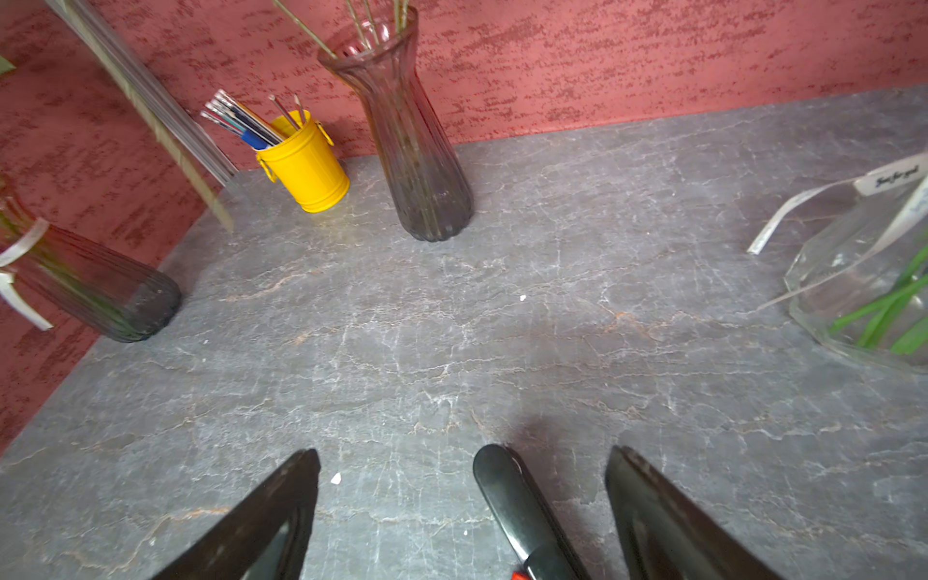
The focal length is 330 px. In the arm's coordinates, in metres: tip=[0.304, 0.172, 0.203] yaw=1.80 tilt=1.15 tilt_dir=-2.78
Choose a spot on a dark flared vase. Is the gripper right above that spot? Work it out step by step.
Dark flared vase: pixel (430, 190)
Going straight down, the gripper lands at: (522, 516)
Error right in the picture ≈ -0.067 m
Error up in the picture ≈ 0.288 m
Picture right, in the arm's axes = (cos(yaw), sin(yaw)) = (cos(1.80), sin(1.80)) = (-0.227, 0.974)
Picture up, in the arm's axes = (-sin(yaw), cos(yaw)) = (-0.974, -0.227)
Move = error right × picture right + error up × picture up = -0.067 × (-0.227, 0.974) + 0.288 × (-0.974, -0.227) = (-0.265, -0.131) m
Goal = tip + move = (0.304, 0.172) + (-0.265, -0.131) = (0.039, 0.041) m
Distance to move = √((-0.265)² + (-0.131)²) = 0.296 m
Lined up (within 0.02 m)? 0.296 ≥ 0.02, so no
